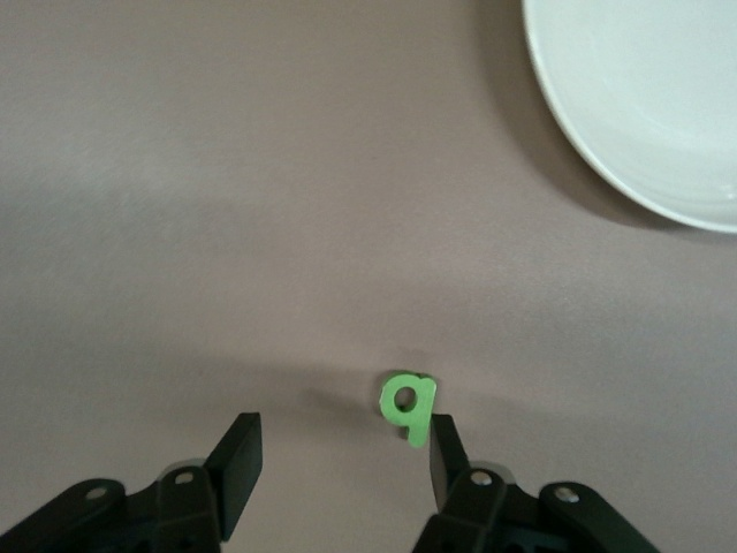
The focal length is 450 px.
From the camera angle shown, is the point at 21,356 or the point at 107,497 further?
the point at 21,356

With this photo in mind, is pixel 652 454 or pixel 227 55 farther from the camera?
pixel 652 454

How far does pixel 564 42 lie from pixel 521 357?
13.9cm

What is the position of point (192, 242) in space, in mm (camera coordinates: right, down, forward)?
(-79, -17, 196)

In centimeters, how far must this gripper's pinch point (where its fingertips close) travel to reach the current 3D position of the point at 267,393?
5.5

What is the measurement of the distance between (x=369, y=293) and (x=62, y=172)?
14.2 centimetres

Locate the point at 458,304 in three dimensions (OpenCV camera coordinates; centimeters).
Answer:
(4.0, 1.1, 20.6)

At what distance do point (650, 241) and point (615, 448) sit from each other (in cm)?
10.2

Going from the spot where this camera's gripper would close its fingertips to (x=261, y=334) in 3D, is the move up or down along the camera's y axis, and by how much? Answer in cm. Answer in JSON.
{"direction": "up", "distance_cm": 3.8}

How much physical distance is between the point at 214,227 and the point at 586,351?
0.182 metres

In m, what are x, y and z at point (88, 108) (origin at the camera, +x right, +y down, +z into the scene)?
(-0.122, -0.074, 0.189)

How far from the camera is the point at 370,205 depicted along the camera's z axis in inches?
7.86

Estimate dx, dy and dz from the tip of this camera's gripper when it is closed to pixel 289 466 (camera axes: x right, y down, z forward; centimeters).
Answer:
(-2.8, 2.3, 4.2)

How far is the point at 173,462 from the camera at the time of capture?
0.202 meters

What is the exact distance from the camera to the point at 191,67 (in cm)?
19.1

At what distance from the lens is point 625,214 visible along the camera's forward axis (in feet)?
0.682

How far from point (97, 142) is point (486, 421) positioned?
0.215 meters

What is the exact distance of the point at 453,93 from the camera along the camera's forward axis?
0.652 ft

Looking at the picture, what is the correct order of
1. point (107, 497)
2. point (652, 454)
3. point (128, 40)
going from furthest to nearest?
point (652, 454) → point (128, 40) → point (107, 497)

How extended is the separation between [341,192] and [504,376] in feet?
0.374

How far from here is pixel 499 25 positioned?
0.198 m

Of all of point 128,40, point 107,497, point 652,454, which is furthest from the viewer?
point 652,454

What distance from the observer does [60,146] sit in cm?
18.9

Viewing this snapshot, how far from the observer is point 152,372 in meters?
0.199

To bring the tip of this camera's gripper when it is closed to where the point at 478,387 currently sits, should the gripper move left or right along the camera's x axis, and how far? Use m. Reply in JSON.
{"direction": "right", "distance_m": 0.060}

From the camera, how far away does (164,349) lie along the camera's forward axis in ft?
0.650

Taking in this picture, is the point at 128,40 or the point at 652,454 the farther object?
the point at 652,454
